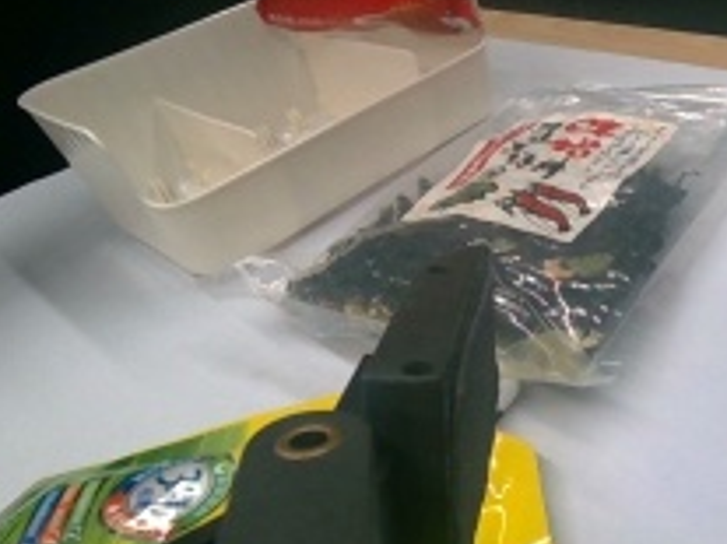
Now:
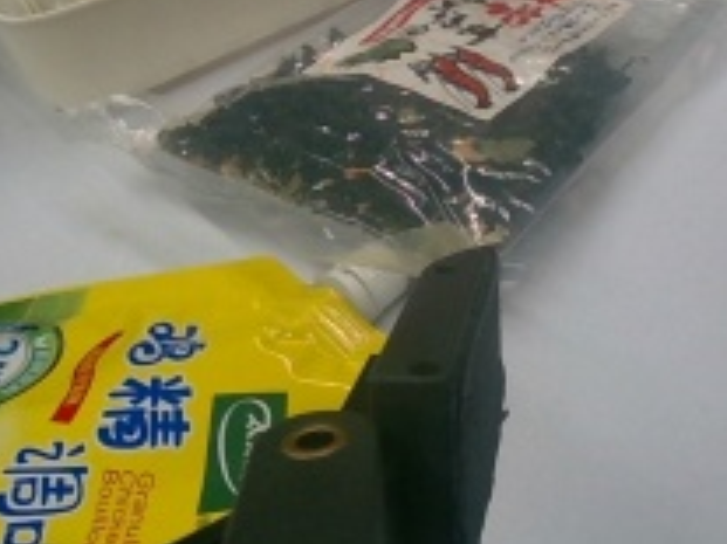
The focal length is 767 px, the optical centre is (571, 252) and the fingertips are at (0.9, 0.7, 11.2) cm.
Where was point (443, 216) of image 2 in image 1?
[544, 328]
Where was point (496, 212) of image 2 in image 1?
[590, 318]
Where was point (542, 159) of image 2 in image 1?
[622, 269]
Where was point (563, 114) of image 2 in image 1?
[633, 228]
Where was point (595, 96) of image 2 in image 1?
[658, 210]
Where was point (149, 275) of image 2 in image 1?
[294, 405]
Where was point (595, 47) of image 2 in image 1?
[651, 167]
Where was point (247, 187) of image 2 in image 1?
[369, 322]
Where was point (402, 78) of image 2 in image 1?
[490, 214]
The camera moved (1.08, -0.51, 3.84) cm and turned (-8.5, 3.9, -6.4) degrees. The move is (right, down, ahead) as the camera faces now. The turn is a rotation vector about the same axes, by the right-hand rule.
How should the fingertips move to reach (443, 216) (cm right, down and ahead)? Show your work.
Same point in image 1: (544, 328)
Lens distortion: small
Without the rotation = (544, 328) rotated by (8.5, -3.9, 6.4) degrees = (490, 208)
Disparity in x = 490 - 443 = 47 px
Pixels from centre = 490 - 571 = -81 px
Depth = (focal length * move right - pixels from centre * move ahead) / disparity = (767 * 1.08 - (-81) * 3.84) / 47 = (828.36 - (-311.04)) / 47 = 1139.4 / 47 = 24.2 cm
Right of the camera = (x - centre x) * depth / focal length = (443 - 571) * 24.2 / 767 = -4.0 cm
Down from the camera = (y - centre y) * depth / focal length = (216 - 252) * 24.2 / 767 = -1.1 cm
From the fingertips = (right, down, depth) - fingertips = (-4.0, -1.1, 24.2) - (0.9, 0.7, 11.2) = (-4.9, -1.8, 13.0) cm
Between the fingers? no
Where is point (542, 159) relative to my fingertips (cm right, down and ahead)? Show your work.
Same point in image 1: (622, 269)
Lens distortion: small
Without the rotation = (622, 269) rotated by (8.5, -3.9, 6.4) degrees = (574, 158)
Disparity in x = 574 - 542 = 32 px
Pixels from centre = 574 - 571 = 3 px
Depth = (focal length * move right - pixels from centre * move ahead) / disparity = (767 * 1.08 - 3 * 3.84) / 32 = (828.36 - 11.52) / 32 = 816.84 / 32 = 25.5 cm
Right of the camera = (x - centre x) * depth / focal length = (542 - 571) * 25.5 / 767 = -1.0 cm
Down from the camera = (y - centre y) * depth / focal length = (159 - 252) * 25.5 / 767 = -3.1 cm
From the fingertips = (right, down, depth) - fingertips = (-1.0, -3.1, 25.5) - (0.9, 0.7, 11.2) = (-1.9, -3.8, 14.3) cm
Between the fingers? no
